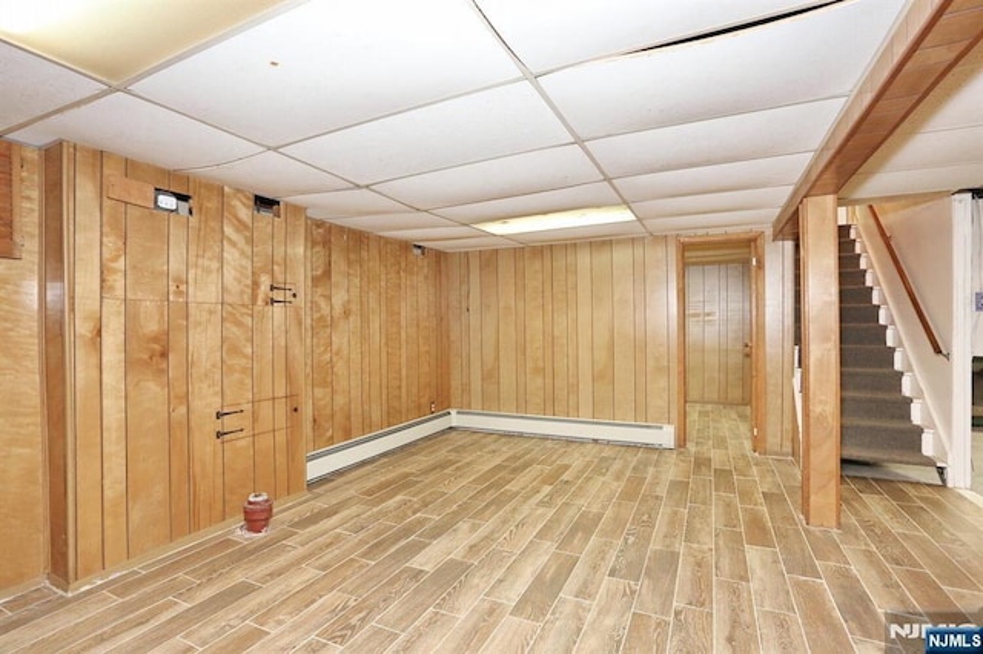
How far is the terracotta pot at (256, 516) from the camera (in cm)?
295.9
